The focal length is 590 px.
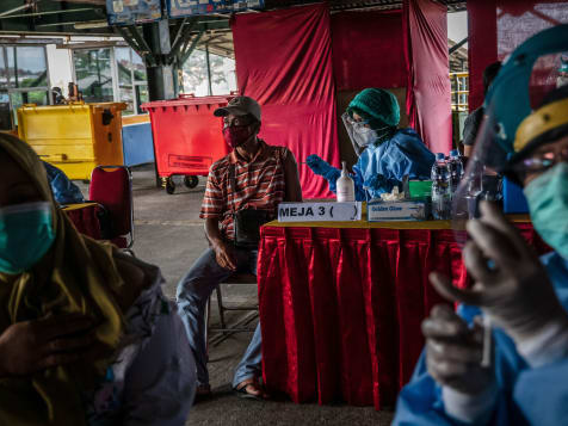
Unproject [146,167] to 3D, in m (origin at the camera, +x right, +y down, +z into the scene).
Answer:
(-3.07, -1.01, 13.12)

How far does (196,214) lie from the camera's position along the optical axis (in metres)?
7.73

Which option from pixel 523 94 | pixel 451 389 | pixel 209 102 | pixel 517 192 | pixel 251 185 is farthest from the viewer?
pixel 209 102

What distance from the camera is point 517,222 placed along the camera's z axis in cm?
238

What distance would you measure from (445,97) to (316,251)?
7033 millimetres

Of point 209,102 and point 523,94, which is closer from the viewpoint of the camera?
point 523,94

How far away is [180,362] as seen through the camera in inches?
53.3

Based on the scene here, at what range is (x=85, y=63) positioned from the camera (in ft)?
52.1

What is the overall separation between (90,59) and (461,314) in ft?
54.0

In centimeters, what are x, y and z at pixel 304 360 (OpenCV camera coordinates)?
(10, 71, 284)

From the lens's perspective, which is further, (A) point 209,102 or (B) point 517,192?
(A) point 209,102

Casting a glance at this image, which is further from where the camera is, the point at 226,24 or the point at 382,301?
the point at 226,24

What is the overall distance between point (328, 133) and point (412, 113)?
112cm

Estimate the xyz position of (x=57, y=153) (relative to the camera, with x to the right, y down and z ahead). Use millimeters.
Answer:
(-4051, -1069, 10492)

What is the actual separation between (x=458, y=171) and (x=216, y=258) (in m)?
1.40

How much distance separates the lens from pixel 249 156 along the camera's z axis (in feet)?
11.0

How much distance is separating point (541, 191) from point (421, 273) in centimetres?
167

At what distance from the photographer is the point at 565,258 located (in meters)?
1.01

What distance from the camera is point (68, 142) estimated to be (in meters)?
10.4

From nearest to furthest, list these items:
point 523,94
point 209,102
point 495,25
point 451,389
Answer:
point 451,389
point 523,94
point 495,25
point 209,102

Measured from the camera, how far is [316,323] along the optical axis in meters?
2.78

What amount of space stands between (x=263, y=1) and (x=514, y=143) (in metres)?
7.07

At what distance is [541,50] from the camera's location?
3.35 ft
